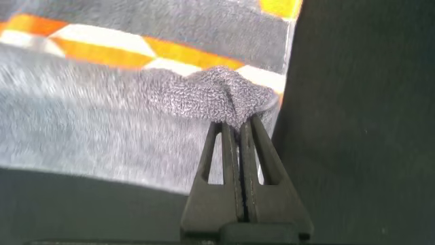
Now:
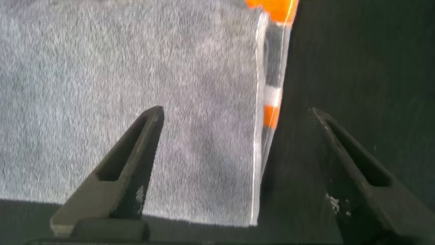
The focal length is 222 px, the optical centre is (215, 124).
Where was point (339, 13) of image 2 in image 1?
[337, 15]
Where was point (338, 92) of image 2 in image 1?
[335, 85]
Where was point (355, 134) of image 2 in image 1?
[349, 122]
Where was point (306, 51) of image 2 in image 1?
[307, 47]
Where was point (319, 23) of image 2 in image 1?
[319, 23]
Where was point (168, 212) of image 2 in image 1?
[181, 188]
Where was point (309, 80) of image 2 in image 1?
[309, 73]
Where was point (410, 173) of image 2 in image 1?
[397, 159]
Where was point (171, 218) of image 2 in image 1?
[183, 193]
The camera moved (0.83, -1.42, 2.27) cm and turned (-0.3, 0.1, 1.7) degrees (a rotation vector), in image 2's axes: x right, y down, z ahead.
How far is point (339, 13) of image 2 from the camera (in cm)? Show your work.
In image 1: (337, 15)
Lens distortion: small
Without the rotation = (337, 15) rotated by (0.3, -0.1, -1.7) degrees = (334, 10)
Shift in x = 334 - 339 = -5 px, too small to triangulate
Estimated depth ≈ 16.6 cm
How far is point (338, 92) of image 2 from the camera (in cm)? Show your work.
In image 1: (335, 85)
Lens distortion: small
Without the rotation = (335, 85) rotated by (0.3, -0.1, -1.7) degrees = (333, 80)
Shift in y = 80 - 92 = -12 px
Pixels from centre = 80 - 124 = -44 px
Depth = (focal length × move down - pixels from centre × move ahead) / shift = (222 × (-1.42) - (-44) × 2.27) / (-12) = (-315.24 - (-99.88)) / (-12) = -215.36 / (-12) = 17.9 cm
